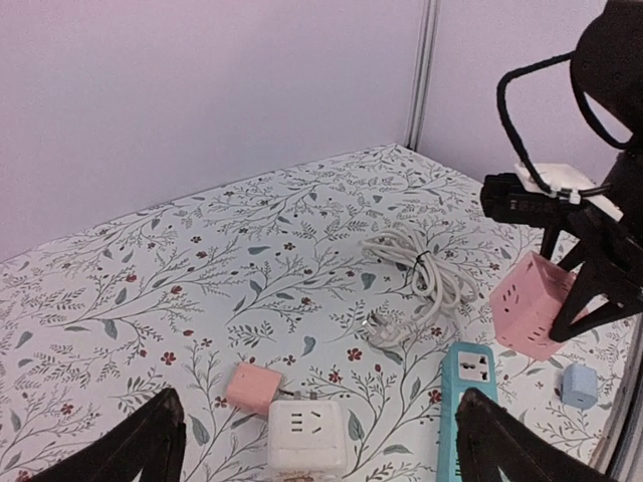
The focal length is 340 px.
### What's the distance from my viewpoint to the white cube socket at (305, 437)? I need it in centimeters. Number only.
21.8

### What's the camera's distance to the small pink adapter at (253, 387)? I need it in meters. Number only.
0.281

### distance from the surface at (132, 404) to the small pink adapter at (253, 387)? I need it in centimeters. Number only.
12.8

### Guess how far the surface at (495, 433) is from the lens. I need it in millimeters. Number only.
68

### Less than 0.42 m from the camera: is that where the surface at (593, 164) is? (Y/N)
N.

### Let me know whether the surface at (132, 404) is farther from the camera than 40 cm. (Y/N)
N.

